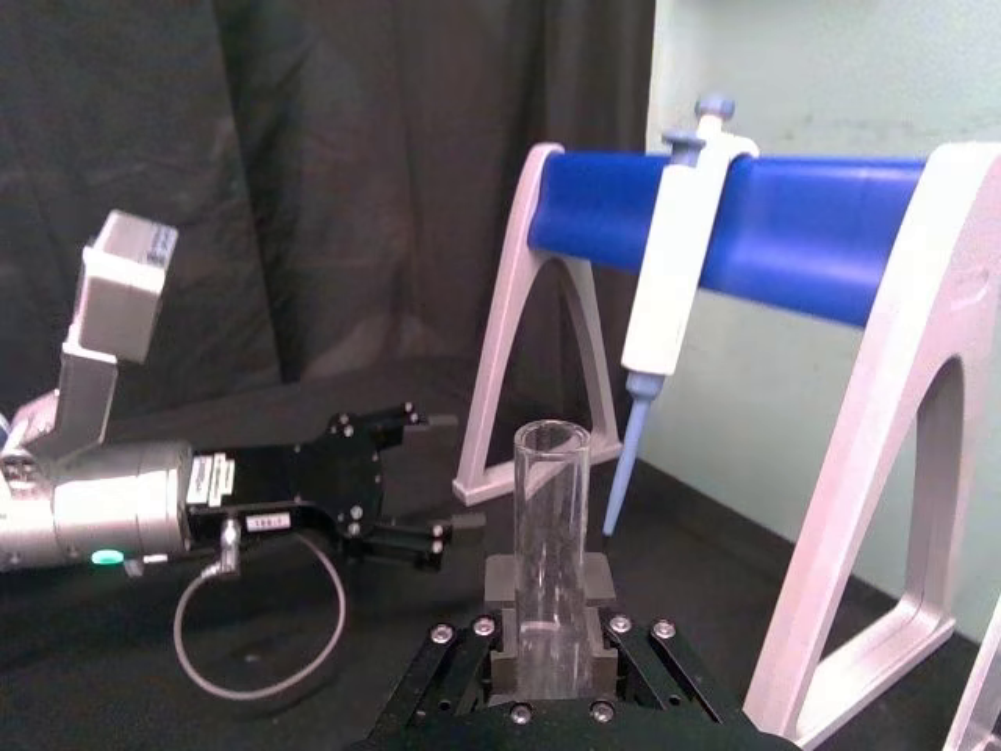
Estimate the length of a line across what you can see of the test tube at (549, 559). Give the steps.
Physical span: about 1.5 cm
Opposite edges: (515, 559), (582, 559)
Span in pixels = 582 - 515 = 67 px
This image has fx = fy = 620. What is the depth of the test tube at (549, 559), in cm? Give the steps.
Depth = focal length * physical span / span in pixels = 620 * 1.5 / 67 = 13.9 cm
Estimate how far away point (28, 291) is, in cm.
58.9
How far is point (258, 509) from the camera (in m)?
0.308
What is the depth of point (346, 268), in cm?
74.6
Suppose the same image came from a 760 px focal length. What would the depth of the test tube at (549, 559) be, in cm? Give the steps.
Depth = focal length * physical span / span in pixels = 760 * 1.5 / 67 = 17.0 cm
